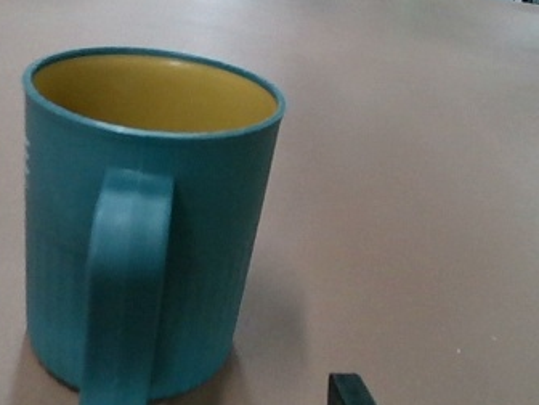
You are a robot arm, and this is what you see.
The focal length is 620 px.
To line the gripper up with the cup at (151, 142), it should move 2 mm right and 64 mm up.
